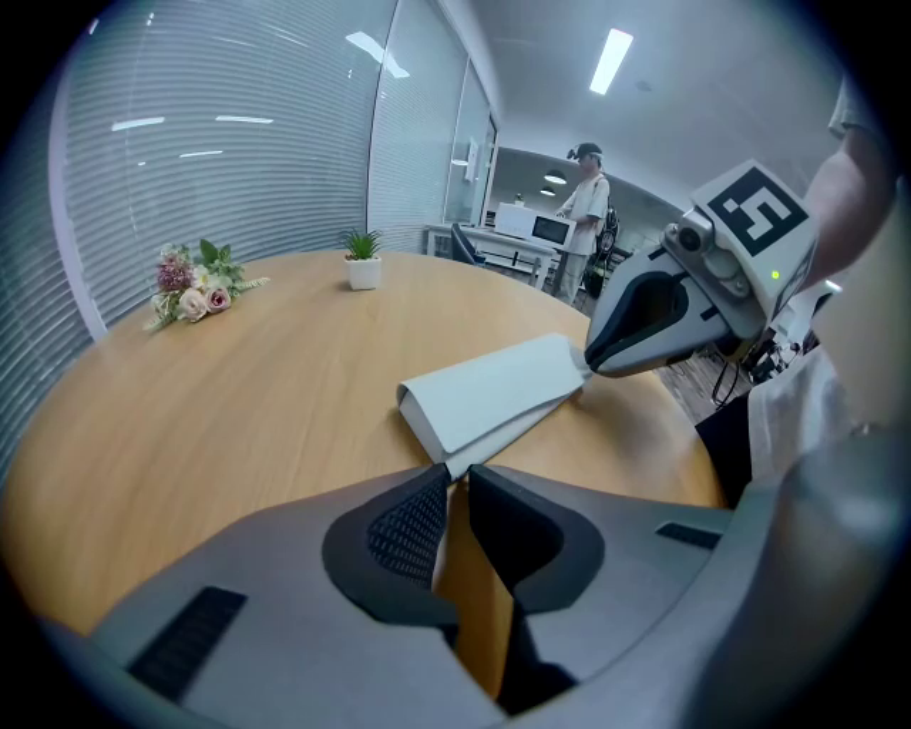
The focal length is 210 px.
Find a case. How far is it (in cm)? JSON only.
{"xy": [491, 400], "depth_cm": 13.6}
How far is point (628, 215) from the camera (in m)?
3.285
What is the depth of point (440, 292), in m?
0.341
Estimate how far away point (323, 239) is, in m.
0.735
